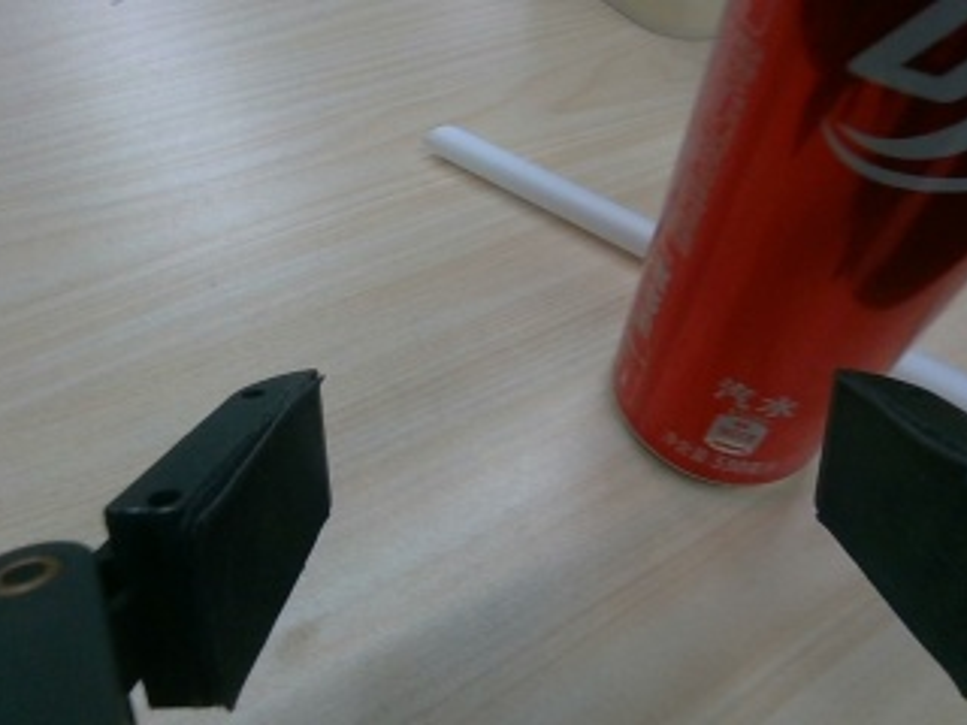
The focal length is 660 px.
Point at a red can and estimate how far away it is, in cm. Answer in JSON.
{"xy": [892, 119], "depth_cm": 8.5}
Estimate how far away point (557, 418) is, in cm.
17.0
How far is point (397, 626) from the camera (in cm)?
13.6
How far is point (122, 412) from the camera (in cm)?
16.1
